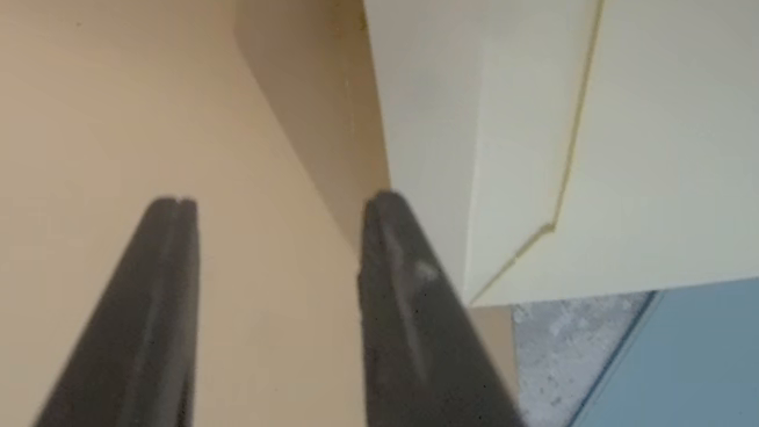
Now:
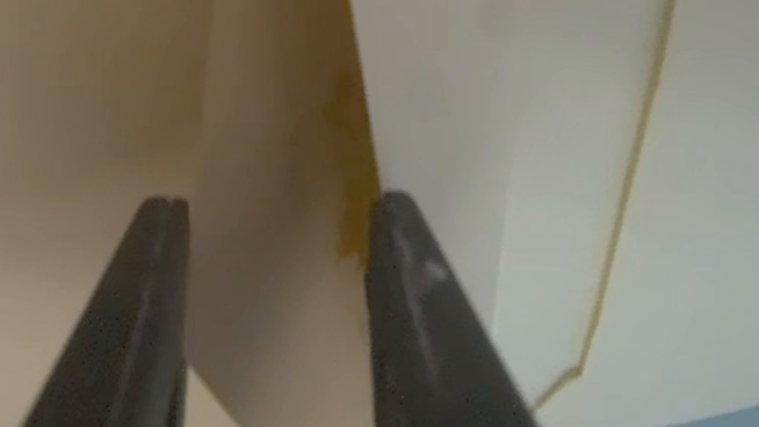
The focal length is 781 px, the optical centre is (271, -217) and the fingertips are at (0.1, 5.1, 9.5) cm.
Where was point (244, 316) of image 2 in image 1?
[305, 97]
